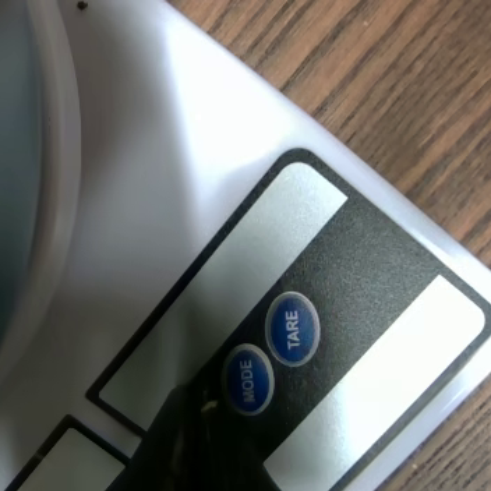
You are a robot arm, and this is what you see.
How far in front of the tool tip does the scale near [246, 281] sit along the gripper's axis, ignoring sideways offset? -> 0.009 metres
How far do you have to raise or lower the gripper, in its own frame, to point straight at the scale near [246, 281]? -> 0.027 metres up
